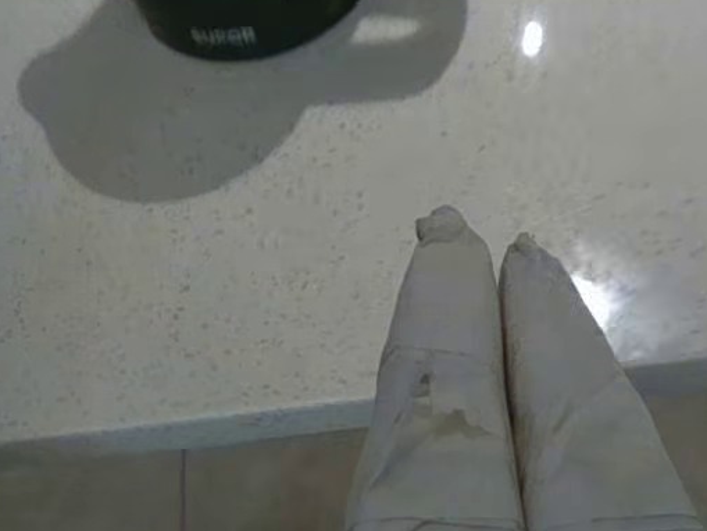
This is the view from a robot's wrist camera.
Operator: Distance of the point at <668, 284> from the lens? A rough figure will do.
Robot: approx. 36 cm
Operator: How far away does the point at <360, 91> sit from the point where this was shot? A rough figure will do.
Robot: approx. 43 cm
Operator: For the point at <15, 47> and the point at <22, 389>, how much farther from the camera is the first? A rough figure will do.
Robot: approx. 9 cm
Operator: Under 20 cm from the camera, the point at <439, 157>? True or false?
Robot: false
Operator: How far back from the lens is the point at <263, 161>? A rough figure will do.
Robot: approx. 43 cm
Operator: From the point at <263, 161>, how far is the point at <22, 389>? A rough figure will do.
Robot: approx. 15 cm
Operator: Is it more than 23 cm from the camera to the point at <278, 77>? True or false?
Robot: true
